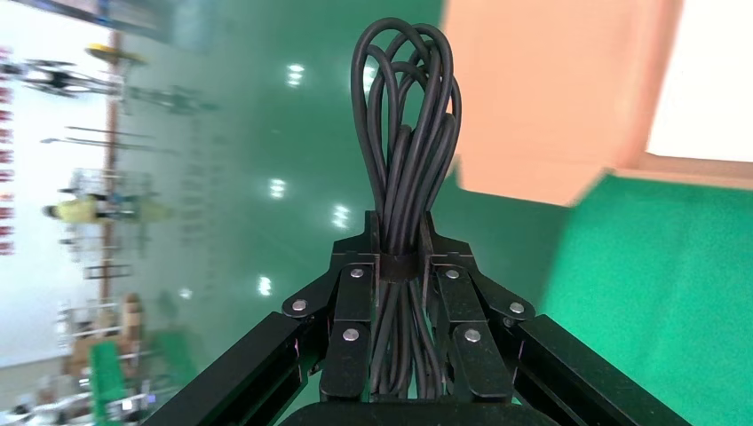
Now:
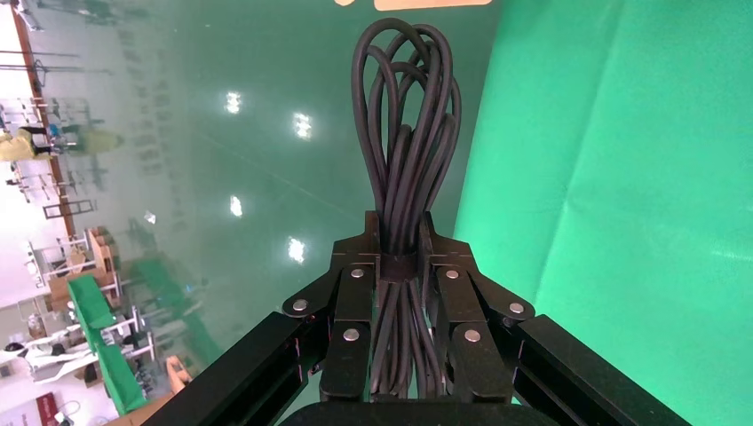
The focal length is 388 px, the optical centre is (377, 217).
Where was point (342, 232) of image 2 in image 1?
hidden
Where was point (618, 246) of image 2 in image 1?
out of view
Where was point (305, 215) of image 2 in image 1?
hidden
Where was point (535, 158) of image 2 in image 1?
[603, 337]
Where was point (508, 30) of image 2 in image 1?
[577, 218]
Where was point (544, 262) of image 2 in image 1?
out of view
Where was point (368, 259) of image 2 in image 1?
on the gripper
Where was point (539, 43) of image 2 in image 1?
[608, 235]
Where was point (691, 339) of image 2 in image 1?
out of view
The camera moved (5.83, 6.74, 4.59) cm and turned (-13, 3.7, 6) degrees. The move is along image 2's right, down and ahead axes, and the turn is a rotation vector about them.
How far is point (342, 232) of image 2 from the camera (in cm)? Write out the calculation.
Same point in image 1: hidden, so can't triangulate
Depth ≈ 63.0 cm
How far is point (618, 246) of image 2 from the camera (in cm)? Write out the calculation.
Same point in image 1: out of view, so can't triangulate
Depth ≈ 36.5 cm
